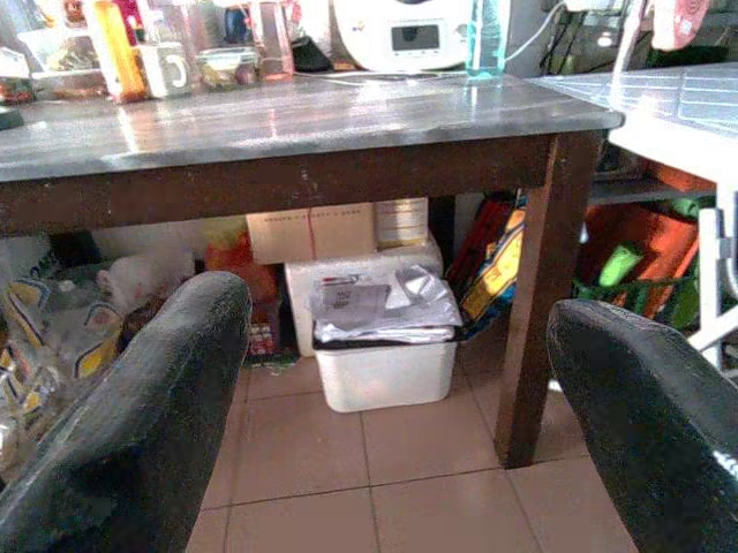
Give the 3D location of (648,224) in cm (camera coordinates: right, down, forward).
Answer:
(63.1, -11.8, 106.9)

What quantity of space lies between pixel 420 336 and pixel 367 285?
0.19m

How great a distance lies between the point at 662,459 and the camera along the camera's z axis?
0.217ft

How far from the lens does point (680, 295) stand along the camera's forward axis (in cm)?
112.3

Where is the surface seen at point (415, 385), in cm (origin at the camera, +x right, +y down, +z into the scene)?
(9.9, 25.1, 107.6)

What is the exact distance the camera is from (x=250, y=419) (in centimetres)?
110.4

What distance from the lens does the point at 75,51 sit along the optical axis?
859 millimetres

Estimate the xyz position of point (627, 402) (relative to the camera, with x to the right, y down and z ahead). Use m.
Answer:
(0.041, 0.020, 0.075)

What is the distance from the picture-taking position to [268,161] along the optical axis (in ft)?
1.81

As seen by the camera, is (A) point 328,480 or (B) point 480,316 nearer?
(A) point 328,480

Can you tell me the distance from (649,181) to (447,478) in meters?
0.79

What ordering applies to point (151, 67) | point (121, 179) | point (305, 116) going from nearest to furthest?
point (121, 179), point (305, 116), point (151, 67)

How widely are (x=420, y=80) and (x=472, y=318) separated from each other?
59.3cm

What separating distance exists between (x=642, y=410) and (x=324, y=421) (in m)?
1.08

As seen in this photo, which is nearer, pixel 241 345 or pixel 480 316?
pixel 241 345

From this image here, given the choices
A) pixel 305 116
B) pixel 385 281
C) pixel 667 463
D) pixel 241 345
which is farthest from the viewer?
pixel 385 281

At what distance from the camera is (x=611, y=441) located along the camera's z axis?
0.08 meters

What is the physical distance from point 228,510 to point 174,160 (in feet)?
2.34

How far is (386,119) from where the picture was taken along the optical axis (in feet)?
1.93

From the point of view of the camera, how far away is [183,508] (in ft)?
0.23

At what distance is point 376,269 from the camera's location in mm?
1122

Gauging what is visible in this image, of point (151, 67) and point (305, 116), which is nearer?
point (305, 116)

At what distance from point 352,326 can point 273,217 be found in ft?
1.04
